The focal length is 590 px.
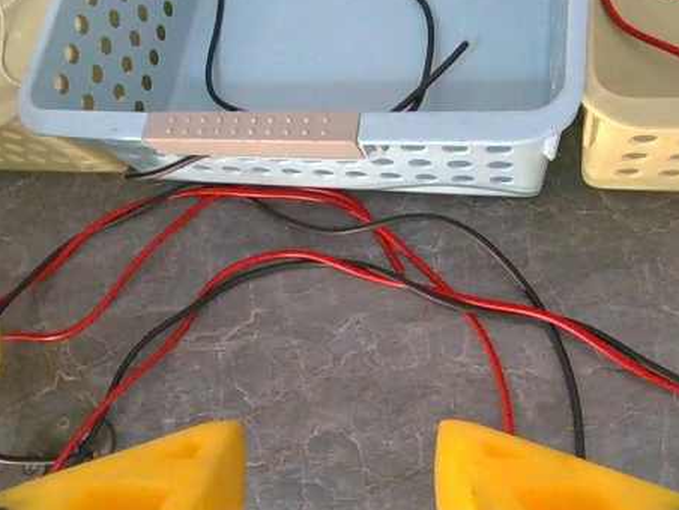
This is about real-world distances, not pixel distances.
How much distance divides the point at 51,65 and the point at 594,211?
0.758 feet

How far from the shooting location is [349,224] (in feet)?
0.880

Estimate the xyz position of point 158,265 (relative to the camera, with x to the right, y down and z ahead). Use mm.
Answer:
(-90, 5, 291)

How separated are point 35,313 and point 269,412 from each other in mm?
142

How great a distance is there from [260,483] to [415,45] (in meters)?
0.209

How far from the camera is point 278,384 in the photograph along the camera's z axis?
25.7 centimetres

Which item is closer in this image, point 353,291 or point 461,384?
point 461,384

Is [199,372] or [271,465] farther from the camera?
[199,372]

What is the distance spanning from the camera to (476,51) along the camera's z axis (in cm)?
26.7

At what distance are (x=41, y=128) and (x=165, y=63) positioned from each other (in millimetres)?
100

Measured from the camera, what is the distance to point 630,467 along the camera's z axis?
21.2 cm

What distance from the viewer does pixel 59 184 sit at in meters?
0.324

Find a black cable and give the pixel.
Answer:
[428, 32]

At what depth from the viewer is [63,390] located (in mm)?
287

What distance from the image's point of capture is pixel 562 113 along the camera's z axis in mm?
164

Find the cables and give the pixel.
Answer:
(343, 265)

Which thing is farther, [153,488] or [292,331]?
[292,331]

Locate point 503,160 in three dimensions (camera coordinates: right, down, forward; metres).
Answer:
(0.058, -0.034, 0.207)

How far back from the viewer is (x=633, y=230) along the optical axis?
23.3 centimetres
